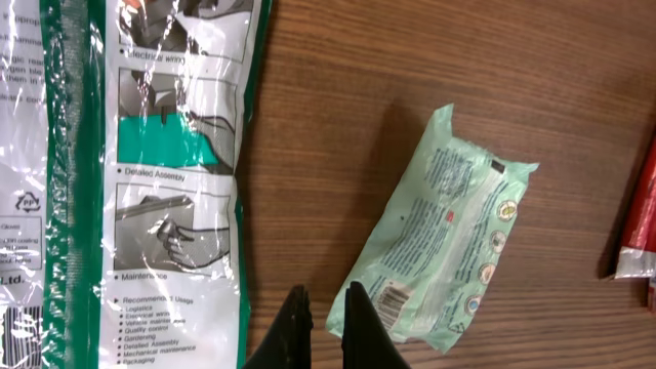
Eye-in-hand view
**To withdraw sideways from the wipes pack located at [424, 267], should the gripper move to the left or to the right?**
Left

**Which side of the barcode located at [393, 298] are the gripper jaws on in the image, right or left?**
Left

